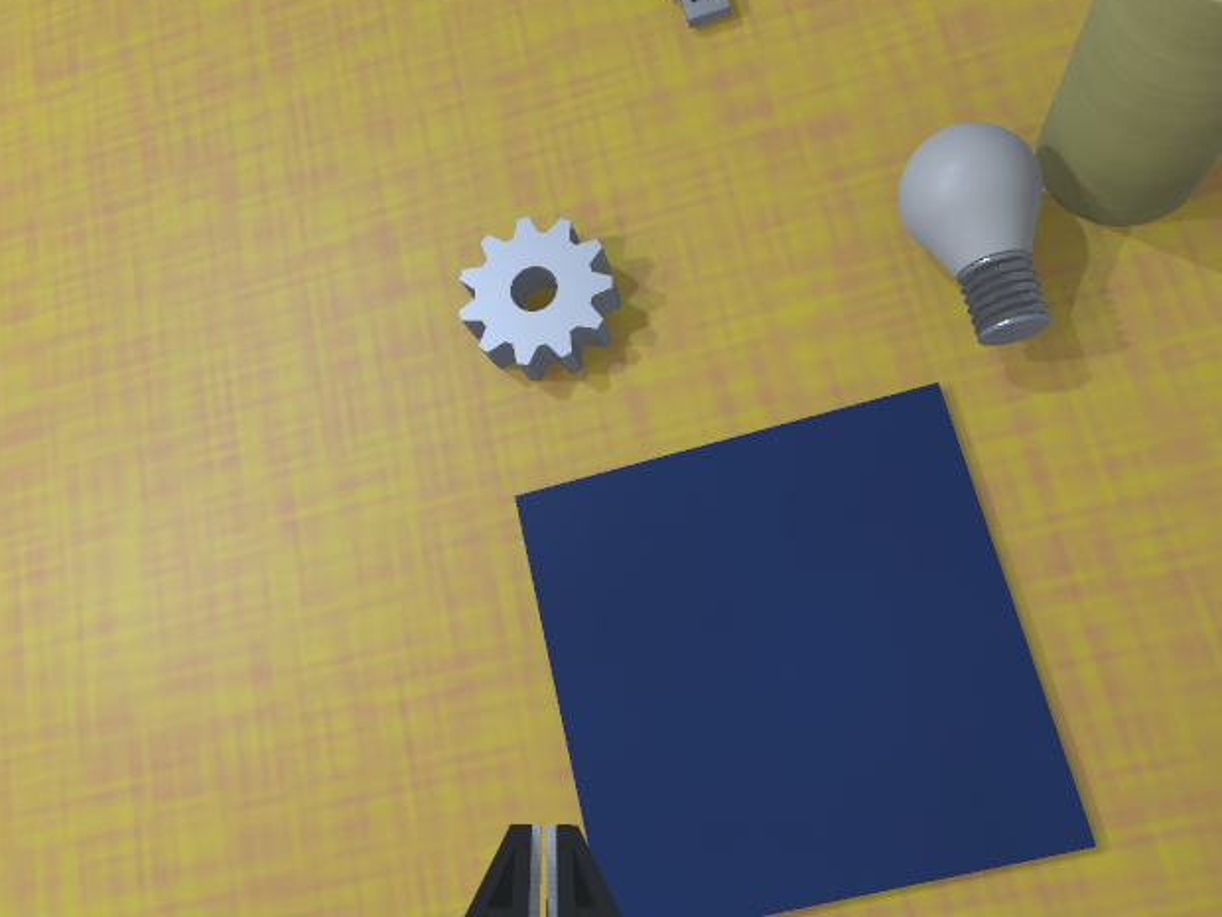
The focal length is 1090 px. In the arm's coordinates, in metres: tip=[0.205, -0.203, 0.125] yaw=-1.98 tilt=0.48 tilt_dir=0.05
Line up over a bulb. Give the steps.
Bulb: at (980, 223)
Going straight down, the gripper lands at: (663, 797)
Gap right in the image ≈ 0.078 m
Gap up in the image ≈ 0.127 m
Image right, in the arm's axes = (cos(yaw), sin(yaw)) = (cos(-1.98), sin(-1.98)) = (-0.398, -0.917)
Image up, in the arm's axes = (-sin(yaw), cos(yaw)) = (0.917, -0.398)
Move = gap right × image right + gap up × image up = 0.078 × (-0.398, -0.917) + 0.127 × (0.917, -0.398) = (0.085, -0.122) m
Goal = tip + move = (0.205, -0.203) + (0.085, -0.122) = (0.290, -0.325) m
Distance to move = √(0.085² + (-0.122)²) = 0.149 m
Lined up before the move (within 0.02 m)? 0.149 ≥ 0.02, so no
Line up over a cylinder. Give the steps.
Cylinder: at (1169, 81)
Going straight down, the gripper lands at: (663, 797)
Gap right in the image ≈ 0.109 m
Gap up in the image ≈ 0.139 m
Image right, in the arm's axes = (cos(yaw), sin(yaw)) = (cos(-1.98), sin(-1.98)) = (-0.398, -0.917)
Image up, in the arm's axes = (-sin(yaw), cos(yaw)) = (0.917, -0.398)
Move = gap right × image right + gap up × image up = 0.109 × (-0.398, -0.917) + 0.139 × (0.917, -0.398) = (0.084, -0.155) m
Goal = tip + move = (0.205, -0.203) + (0.084, -0.155) = (0.289, -0.358) m
Distance to move = √(0.084² + (-0.155)²) = 0.176 m
Lined up before the move (within 0.02 m)? 0.176 ≥ 0.02, so no
